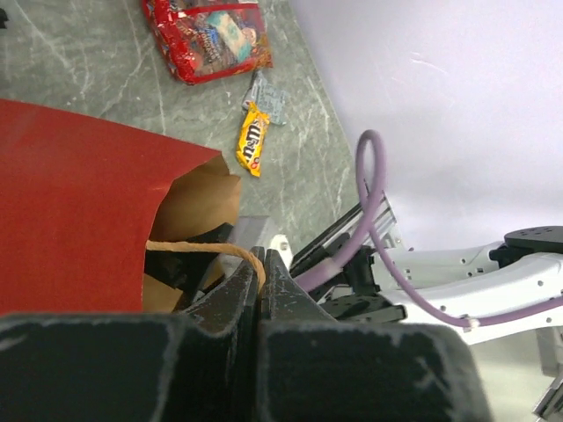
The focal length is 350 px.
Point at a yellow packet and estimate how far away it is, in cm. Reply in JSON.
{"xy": [257, 122], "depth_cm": 60.9}
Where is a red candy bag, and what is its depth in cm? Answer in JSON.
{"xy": [209, 40], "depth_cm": 52.8}
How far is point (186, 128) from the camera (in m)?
0.545
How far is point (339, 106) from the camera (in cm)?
83.7
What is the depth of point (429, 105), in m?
0.714
